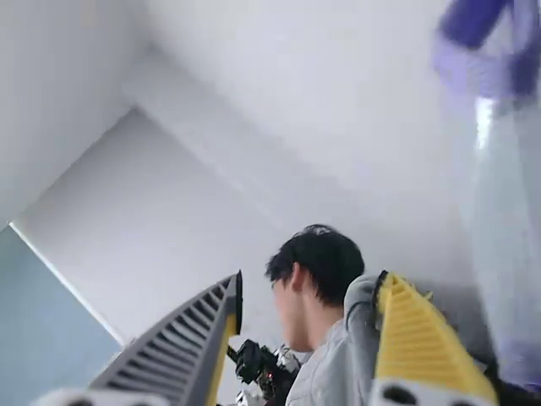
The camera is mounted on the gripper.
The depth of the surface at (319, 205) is 1.20 m.
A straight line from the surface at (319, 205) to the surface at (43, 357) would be 1.47 m long.
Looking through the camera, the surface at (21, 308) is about 1.78 m away.
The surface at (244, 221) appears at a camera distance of 1.27 m.
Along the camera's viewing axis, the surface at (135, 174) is 1.36 m out.
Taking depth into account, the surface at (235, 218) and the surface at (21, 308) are 1.22 m apart.
